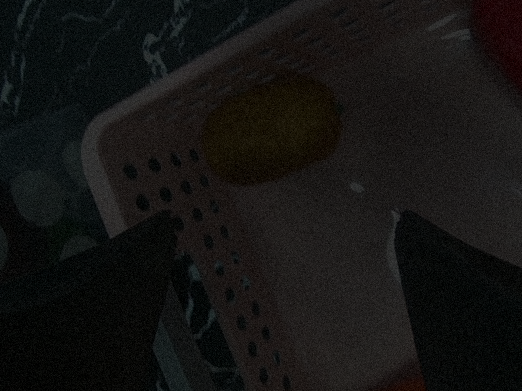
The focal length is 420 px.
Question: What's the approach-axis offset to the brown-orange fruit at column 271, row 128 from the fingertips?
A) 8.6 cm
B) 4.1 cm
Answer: B

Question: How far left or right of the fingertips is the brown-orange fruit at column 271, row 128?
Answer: left: 0.5 cm

